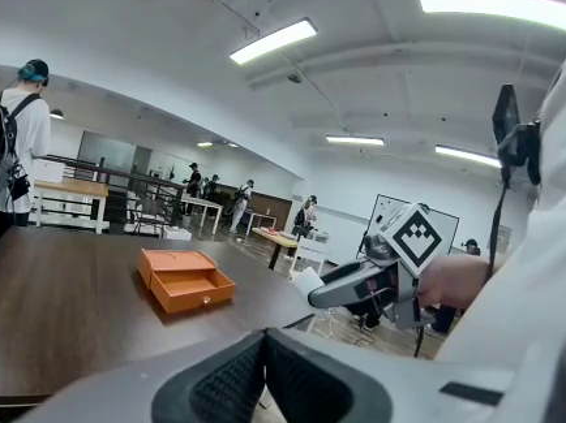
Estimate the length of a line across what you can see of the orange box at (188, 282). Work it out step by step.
Real span ≈ 29.8 cm
Opposite edges: (144, 282), (234, 282)
Apparent span = 234 - 144 = 90 px
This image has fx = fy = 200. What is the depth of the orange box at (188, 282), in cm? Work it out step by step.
Depth = focal length * real span / apparent span = 200 * 29.8 / 90 = 66.2 cm
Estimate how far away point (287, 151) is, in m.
5.063
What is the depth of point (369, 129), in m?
3.770
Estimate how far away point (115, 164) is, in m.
4.466
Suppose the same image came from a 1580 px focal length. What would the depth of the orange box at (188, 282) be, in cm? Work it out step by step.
Depth = focal length * real span / apparent span = 1580 * 29.8 / 90 = 523.2 cm
